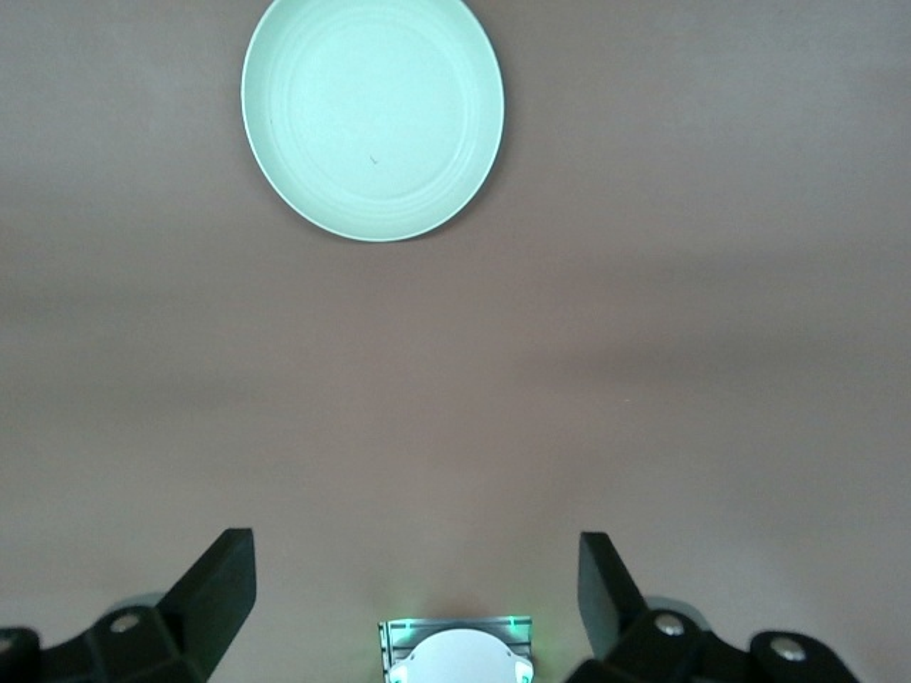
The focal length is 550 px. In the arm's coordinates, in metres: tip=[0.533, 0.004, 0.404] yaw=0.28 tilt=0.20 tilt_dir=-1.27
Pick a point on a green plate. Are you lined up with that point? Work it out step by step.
Green plate: pixel (373, 115)
Going straight down, the gripper lands at: (441, 276)
Gap right in the picture: about -0.059 m
Gap up in the picture: about 0.150 m
Picture right, in the arm's axes = (cos(yaw), sin(yaw)) = (cos(0.28), sin(0.28)) = (0.961, 0.276)
Picture up, in the arm's axes = (-sin(yaw), cos(yaw)) = (-0.276, 0.961)
Move = gap right * picture right + gap up * picture up = -0.059 * (0.961, 0.276) + 0.150 * (-0.276, 0.961) = (-0.098, 0.128) m
Target = tip + move = (0.533, 0.004) + (-0.098, 0.128) = (0.435, 0.132) m
Distance to move = sqrt((-0.098)^2 + 0.128^2) = 0.161 m
Lined up (within 0.02 m)? 0.161 >= 0.02, so no
